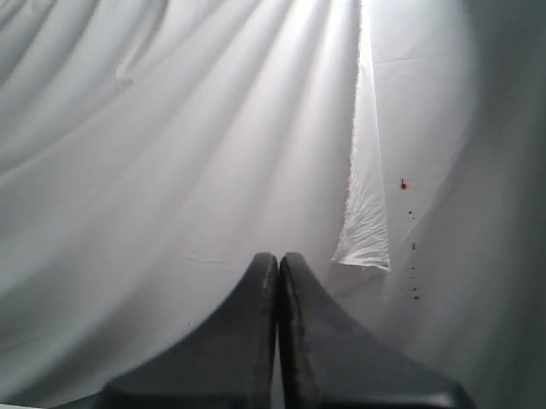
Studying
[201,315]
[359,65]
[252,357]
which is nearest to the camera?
[252,357]

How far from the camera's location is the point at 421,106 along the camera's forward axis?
87.6 cm

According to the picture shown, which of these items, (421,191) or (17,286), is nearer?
(421,191)

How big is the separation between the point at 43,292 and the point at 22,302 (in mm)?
65

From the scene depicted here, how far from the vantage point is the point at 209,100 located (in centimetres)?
90.4

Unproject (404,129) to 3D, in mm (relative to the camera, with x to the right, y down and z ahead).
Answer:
(279, -119, 888)

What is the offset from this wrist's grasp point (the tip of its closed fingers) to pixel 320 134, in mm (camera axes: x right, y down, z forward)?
(103, -145, 790)

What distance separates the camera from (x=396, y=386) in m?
0.053

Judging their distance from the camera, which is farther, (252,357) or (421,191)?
(421,191)

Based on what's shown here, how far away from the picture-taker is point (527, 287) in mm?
873

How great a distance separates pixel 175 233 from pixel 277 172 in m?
0.280

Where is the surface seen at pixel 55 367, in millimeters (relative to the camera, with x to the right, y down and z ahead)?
(-549, 461, 1073)

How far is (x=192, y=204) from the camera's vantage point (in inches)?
37.82

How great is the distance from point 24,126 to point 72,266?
0.343 metres

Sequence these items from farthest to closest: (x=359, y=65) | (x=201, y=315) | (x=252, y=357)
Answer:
1. (x=201, y=315)
2. (x=359, y=65)
3. (x=252, y=357)

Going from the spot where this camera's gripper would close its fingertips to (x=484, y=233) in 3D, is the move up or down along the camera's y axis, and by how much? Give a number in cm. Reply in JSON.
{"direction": "down", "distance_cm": 6.8}

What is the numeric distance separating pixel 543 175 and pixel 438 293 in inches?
12.61

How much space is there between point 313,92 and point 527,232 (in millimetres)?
520

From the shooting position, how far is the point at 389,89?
2.882 ft

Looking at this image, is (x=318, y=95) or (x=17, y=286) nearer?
(x=318, y=95)

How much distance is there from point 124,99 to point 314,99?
1.318ft

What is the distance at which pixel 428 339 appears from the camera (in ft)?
3.068

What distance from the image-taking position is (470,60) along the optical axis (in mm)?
837

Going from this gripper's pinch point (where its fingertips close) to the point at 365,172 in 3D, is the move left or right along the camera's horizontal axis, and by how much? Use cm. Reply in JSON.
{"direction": "right", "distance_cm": 19.8}

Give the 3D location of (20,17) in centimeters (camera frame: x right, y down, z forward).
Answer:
(-48.6, -32.6, 82.0)

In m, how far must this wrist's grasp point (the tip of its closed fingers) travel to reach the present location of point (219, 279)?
0.894

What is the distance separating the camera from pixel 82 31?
33.58 inches
